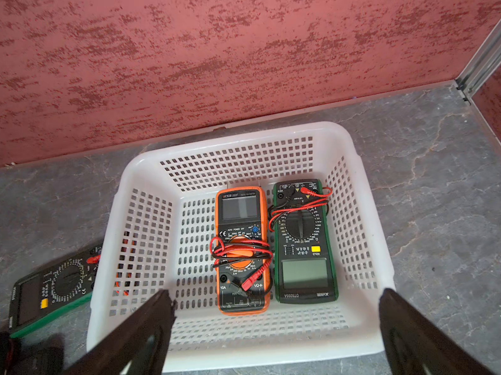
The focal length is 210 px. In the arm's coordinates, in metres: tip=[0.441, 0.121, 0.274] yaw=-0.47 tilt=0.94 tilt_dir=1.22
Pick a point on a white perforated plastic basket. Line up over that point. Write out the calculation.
White perforated plastic basket: at (129, 180)
Going straight down, the gripper lands at: (298, 298)
Error right in the picture ≈ -0.250 m
Error up in the picture ≈ 0.150 m
Picture right, in the arm's axes = (cos(yaw), sin(yaw)) = (cos(-0.47), sin(-0.47)) = (0.892, -0.453)
Picture up, in the arm's axes = (-sin(yaw), cos(yaw)) = (0.453, 0.892)
Move = error right * picture right + error up * picture up = -0.250 * (0.892, -0.453) + 0.150 * (0.453, 0.892) = (-0.155, 0.247) m
Target = tip + move = (0.441, 0.121) + (-0.155, 0.247) = (0.286, 0.368) m
Length of the move = sqrt((-0.155)^2 + 0.247^2) = 0.292 m
Lined up already (within 0.02 m)? 0.292 >= 0.02, so no
